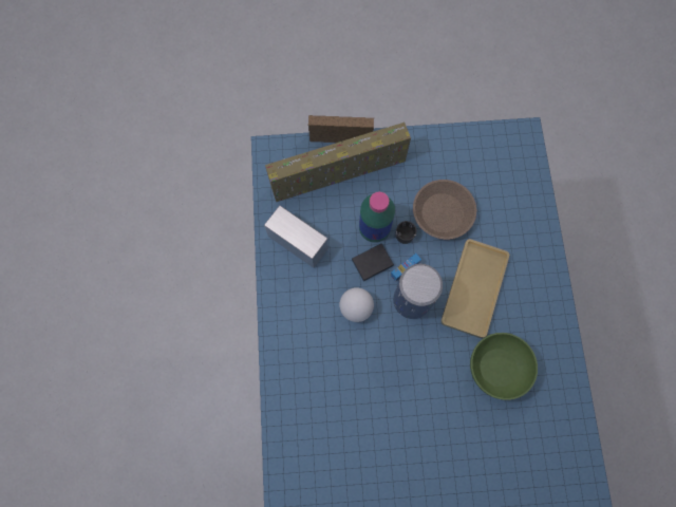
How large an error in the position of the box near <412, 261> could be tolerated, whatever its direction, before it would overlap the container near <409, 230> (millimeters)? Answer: 25mm
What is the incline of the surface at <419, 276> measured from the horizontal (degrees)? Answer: 0 degrees
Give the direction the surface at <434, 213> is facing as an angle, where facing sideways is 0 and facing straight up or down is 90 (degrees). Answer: 90 degrees
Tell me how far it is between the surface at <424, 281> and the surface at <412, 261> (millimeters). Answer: 114mm
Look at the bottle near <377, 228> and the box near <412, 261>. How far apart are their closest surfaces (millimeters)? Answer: 57mm
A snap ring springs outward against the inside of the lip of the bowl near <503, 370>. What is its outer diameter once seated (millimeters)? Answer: 101mm
